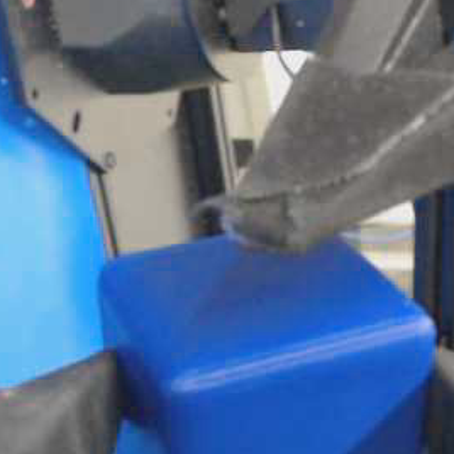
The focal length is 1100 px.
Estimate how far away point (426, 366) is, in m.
0.14
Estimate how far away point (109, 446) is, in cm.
14.7
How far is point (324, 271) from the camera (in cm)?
14.7
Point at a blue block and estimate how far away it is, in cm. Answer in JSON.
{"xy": [276, 368], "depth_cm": 13.1}
